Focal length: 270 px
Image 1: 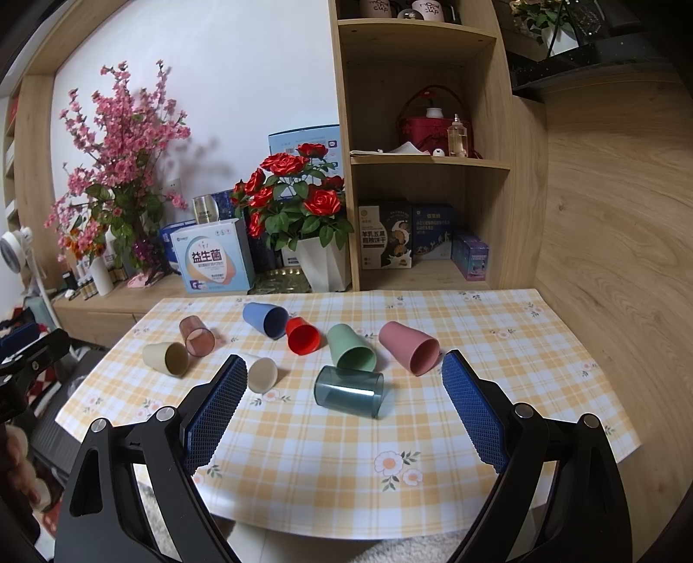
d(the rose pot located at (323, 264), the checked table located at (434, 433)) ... 19.7 inches
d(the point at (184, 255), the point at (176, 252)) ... 1.5 inches
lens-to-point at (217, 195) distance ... 32.2 inches
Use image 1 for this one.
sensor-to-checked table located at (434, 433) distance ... 12.9 inches
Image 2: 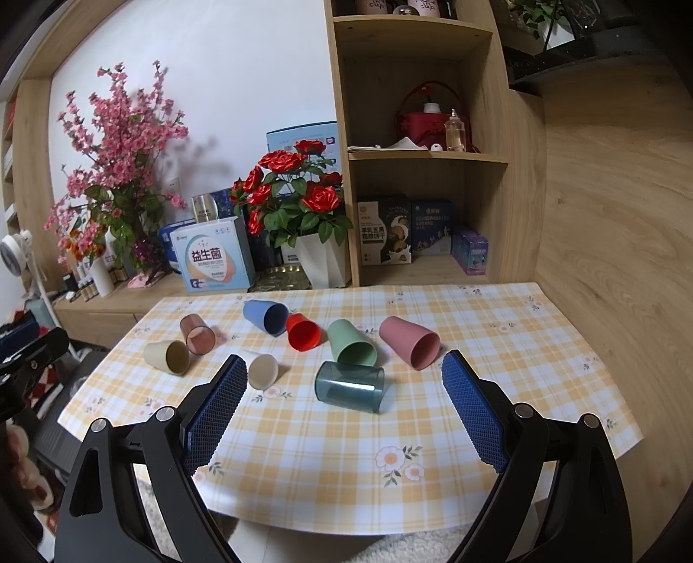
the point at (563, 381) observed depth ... 13.3 inches
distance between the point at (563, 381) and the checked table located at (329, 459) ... 16.6 inches
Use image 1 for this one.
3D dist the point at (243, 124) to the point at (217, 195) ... 12.6 inches
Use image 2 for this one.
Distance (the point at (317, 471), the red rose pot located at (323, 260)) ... 20.5 inches
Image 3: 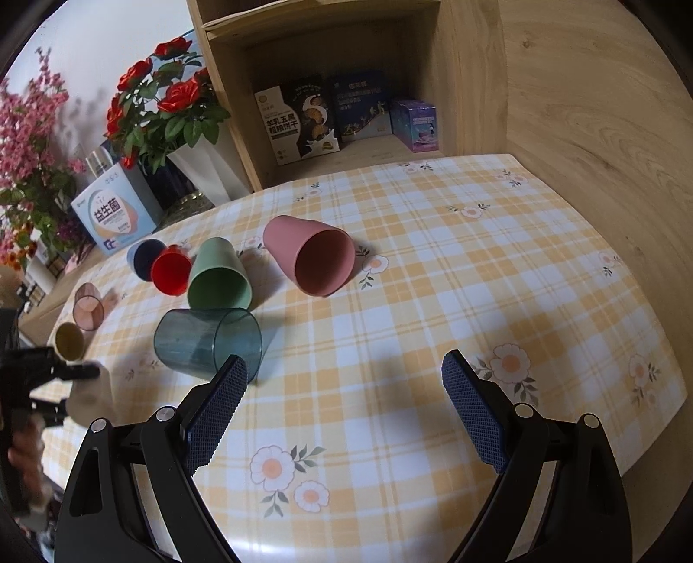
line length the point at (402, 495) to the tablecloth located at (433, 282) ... 7.9 inches
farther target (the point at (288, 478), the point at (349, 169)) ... The point at (349, 169)
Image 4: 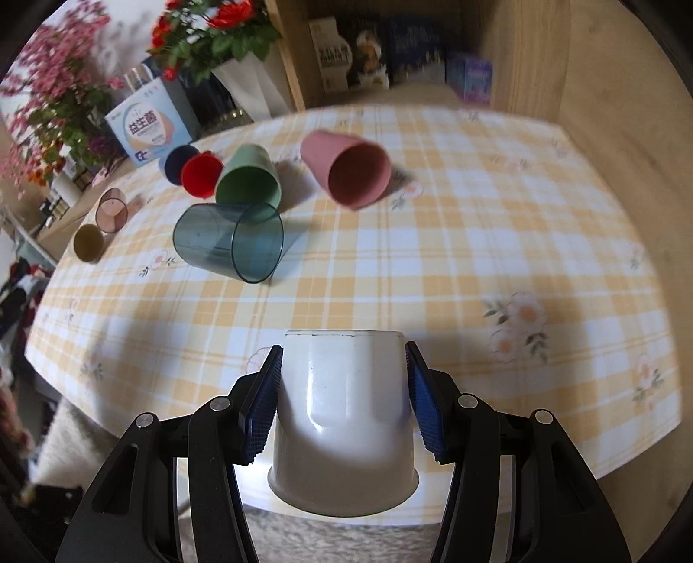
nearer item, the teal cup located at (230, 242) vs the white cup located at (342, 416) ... The white cup
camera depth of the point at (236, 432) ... 2.6 inches
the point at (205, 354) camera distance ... 8.1 inches
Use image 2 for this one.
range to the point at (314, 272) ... 29.2 inches
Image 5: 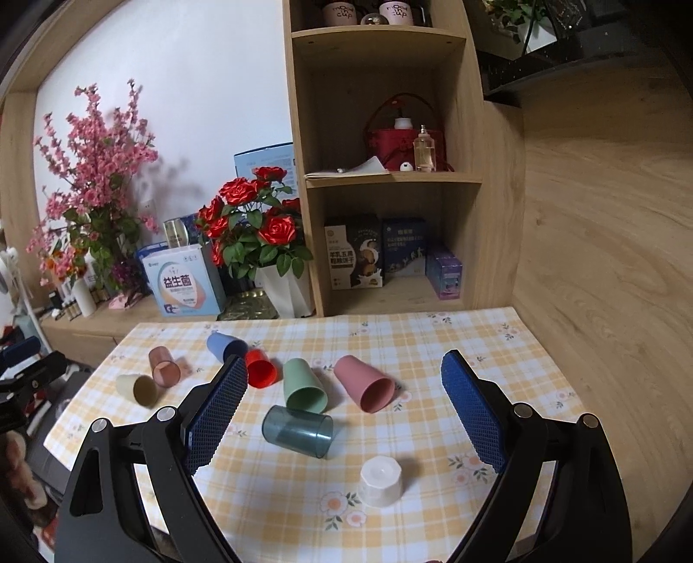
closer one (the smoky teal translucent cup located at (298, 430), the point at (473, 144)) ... The smoky teal translucent cup located at (298, 430)
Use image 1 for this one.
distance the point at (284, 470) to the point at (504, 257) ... 27.7 inches
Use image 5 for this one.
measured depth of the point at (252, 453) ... 13.9 inches
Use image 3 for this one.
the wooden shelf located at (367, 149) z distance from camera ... 24.3 inches
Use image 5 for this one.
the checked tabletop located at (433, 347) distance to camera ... 22.0 inches
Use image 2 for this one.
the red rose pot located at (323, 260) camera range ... 27.8 inches
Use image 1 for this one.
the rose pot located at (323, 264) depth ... 27.9 inches
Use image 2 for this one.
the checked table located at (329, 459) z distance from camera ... 12.0 inches
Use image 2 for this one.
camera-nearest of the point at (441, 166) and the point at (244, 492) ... The point at (244, 492)
